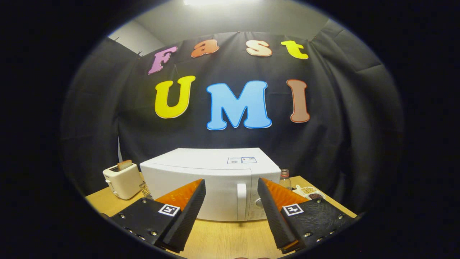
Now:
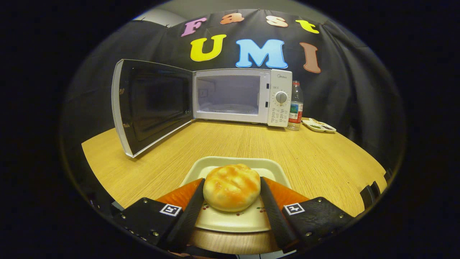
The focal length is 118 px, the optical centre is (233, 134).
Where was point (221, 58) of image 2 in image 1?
[190, 115]
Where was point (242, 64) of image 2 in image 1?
[215, 126]
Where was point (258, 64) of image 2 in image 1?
[235, 124]
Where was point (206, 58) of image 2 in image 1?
[172, 114]
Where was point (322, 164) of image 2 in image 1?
out of view
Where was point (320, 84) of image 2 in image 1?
[308, 135]
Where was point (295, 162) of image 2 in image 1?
out of view
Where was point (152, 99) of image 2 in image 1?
out of view
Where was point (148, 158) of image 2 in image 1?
out of view
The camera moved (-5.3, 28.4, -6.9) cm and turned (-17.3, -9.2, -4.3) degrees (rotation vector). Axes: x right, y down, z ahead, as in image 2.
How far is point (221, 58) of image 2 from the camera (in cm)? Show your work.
Same point in image 1: (190, 115)
Lens distortion: too large to triangulate
Depth ≈ 67.0 cm
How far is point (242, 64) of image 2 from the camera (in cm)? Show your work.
Same point in image 1: (215, 126)
Lens distortion: too large to triangulate
Depth ≈ 65.9 cm
